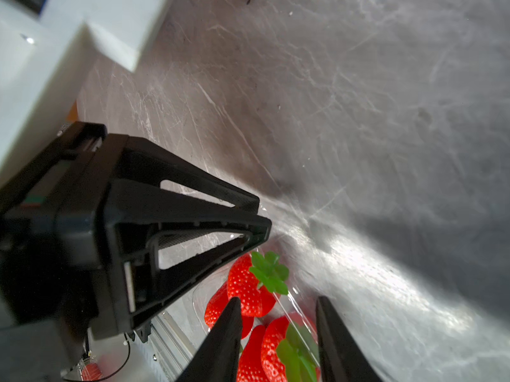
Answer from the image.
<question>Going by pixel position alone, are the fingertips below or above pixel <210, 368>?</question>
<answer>The fingertips appear above pixel <210, 368> in the photo.</answer>
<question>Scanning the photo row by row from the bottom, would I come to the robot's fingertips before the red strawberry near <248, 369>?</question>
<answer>No.</answer>
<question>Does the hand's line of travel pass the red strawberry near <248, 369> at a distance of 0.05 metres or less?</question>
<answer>No</answer>
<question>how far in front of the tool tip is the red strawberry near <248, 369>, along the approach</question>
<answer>I'd say 0.015 metres.</answer>
